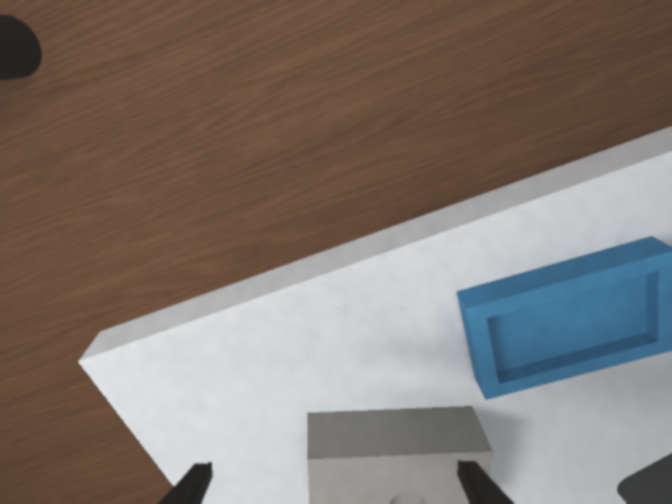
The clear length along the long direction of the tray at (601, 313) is 7.7 centimetres.
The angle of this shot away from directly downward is 25 degrees.
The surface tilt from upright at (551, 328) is 90 degrees.
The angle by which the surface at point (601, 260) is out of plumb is 0 degrees.
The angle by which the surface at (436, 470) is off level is 0 degrees.
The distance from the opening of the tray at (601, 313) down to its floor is 0.8 centimetres.
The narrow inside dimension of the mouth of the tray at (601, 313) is 4.0 centimetres.
